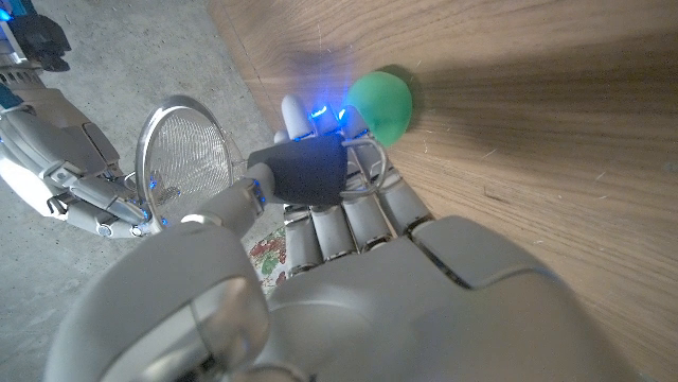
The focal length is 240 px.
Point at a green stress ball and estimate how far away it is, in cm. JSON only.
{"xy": [379, 97], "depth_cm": 21.2}
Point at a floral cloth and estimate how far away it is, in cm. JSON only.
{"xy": [267, 255], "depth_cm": 96.4}
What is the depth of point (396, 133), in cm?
23.0
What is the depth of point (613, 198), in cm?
14.8
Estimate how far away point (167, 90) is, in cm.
78.4
